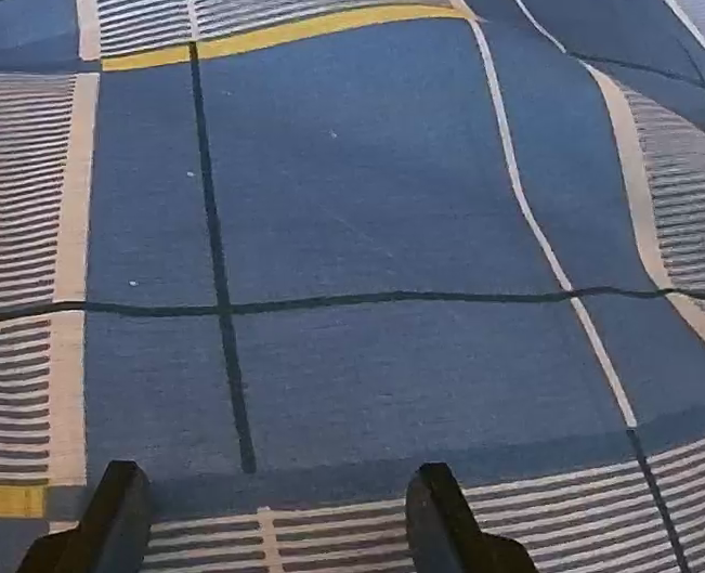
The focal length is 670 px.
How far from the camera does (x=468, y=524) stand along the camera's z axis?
3.77 inches

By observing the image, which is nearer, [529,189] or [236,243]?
[236,243]

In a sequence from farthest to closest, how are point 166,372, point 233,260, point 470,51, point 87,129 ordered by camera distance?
1. point 470,51
2. point 87,129
3. point 233,260
4. point 166,372

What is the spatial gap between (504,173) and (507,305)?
0.053 metres

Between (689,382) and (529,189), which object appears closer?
(689,382)

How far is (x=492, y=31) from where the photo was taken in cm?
21.1

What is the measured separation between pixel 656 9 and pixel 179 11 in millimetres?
295

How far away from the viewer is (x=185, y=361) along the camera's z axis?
0.142 m

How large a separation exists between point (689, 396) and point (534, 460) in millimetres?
54

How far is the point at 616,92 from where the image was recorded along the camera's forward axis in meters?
0.205

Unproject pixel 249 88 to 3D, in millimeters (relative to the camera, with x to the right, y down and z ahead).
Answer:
(-33, -65, 209)

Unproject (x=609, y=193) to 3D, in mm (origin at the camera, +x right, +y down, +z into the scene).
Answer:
(83, -30, 203)

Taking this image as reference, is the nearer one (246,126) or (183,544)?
(183,544)

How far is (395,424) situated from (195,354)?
0.153 feet

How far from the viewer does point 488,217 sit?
196 millimetres

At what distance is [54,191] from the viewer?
168 mm

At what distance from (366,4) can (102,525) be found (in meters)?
0.185

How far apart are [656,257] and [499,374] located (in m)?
0.081

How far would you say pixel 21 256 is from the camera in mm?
151

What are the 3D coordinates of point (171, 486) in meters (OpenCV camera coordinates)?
(-0.035, 0.039, 0.122)

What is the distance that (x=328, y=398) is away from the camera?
0.473 feet

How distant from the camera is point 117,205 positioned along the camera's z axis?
169mm

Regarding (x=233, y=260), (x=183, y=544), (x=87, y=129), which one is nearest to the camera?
(x=183, y=544)
